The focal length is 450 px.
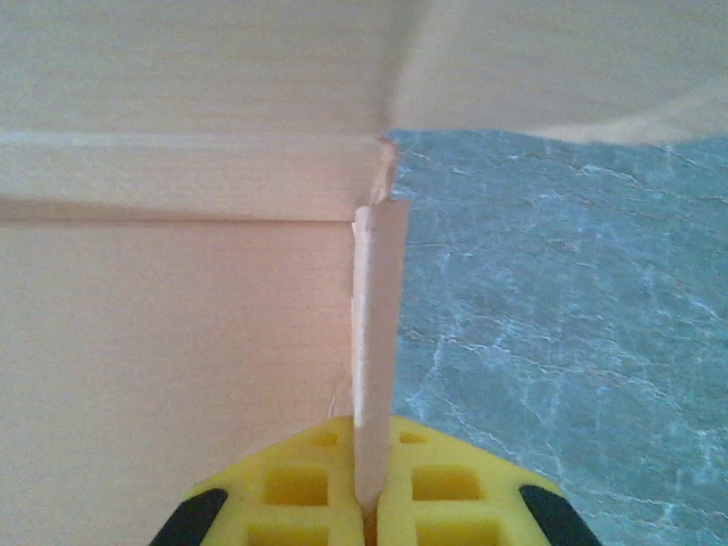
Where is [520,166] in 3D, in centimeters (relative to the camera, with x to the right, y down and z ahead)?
(11.0, -7.5, 32.2)

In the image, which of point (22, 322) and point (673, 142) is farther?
point (673, 142)

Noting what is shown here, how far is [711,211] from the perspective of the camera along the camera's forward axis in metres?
0.297

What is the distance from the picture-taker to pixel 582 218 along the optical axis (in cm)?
30.0

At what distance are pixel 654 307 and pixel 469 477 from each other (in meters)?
0.255

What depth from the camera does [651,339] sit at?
260mm

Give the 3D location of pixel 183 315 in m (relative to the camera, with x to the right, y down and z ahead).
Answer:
(-0.041, 0.010, 0.099)

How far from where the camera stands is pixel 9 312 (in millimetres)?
99

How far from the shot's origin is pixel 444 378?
0.257m

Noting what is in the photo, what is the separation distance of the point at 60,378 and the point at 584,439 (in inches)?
9.52

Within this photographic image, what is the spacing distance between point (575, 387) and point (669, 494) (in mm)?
65

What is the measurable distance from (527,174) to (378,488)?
0.294m

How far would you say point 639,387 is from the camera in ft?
0.816

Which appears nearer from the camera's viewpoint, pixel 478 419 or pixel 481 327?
pixel 478 419

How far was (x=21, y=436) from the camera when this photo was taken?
10.1cm

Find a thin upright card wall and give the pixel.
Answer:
(375, 342)

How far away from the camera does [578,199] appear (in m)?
0.307
